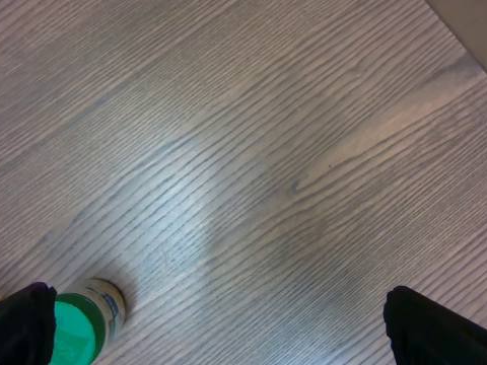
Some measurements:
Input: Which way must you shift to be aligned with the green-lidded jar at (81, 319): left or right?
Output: Left
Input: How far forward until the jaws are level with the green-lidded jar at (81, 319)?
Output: 12.0 cm
